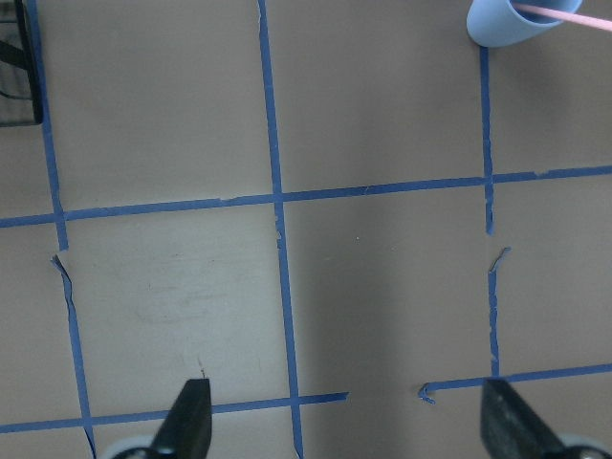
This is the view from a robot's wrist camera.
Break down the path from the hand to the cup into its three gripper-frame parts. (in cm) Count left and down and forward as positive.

(-17.2, -22.2, 27.2)

